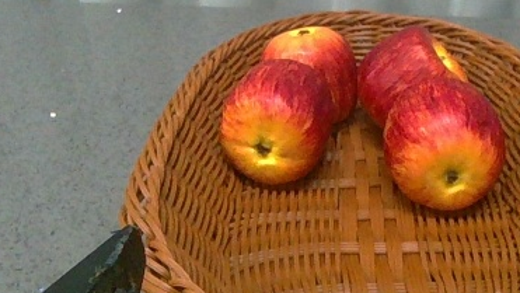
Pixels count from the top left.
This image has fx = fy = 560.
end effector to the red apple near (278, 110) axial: 7 inches
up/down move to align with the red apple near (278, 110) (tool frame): down by 3 inches
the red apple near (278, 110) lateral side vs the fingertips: left
